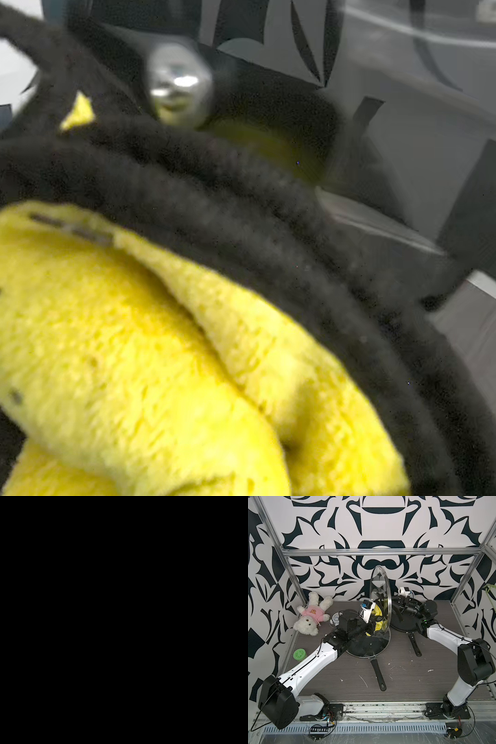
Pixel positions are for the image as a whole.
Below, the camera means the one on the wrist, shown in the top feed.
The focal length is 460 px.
Need depth of the yellow cloth at x=128, y=363 from the camera. (Unit: millimetres) Approx. 73 millimetres
I want to know how far the yellow cloth at x=128, y=363 is from point x=317, y=397. (Unit: millimetres) Approx. 31 millimetres
What is the true 3D distance from point x=186, y=286 to point x=49, y=395 (millimetres)? Approx. 28 millimetres
How far into the scene is point x=317, y=397, counting from the camera (millimetres)? Approx. 74 millimetres
distance point x=453, y=357 and point x=259, y=289
(Unit: millimetres) Approx. 34 millimetres
Would you say point x=63, y=398 lies more than 50 millimetres from where the camera is? Yes
Along the viewing direction, how far away is point x=186, y=286 (millimetres)? Approx. 74 millimetres
Any idea how far point x=131, y=351 is from point x=63, y=398 (millimetres)? Approx. 13 millimetres
